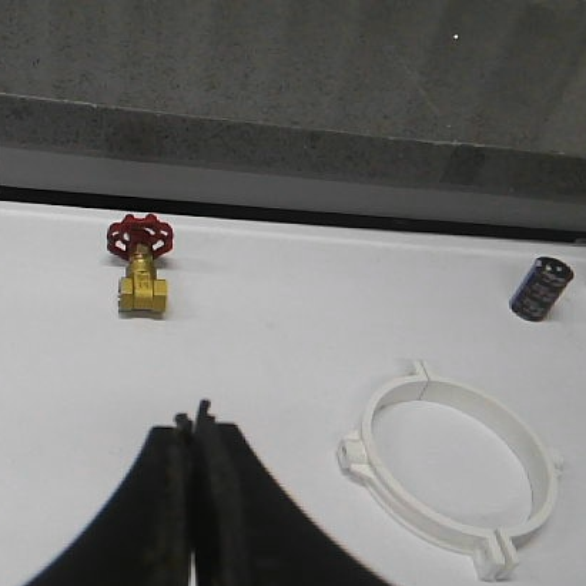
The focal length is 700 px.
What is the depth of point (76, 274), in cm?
53.7
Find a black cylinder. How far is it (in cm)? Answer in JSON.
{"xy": [551, 274], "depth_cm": 55.5}
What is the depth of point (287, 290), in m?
0.563
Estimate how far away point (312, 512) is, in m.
0.415
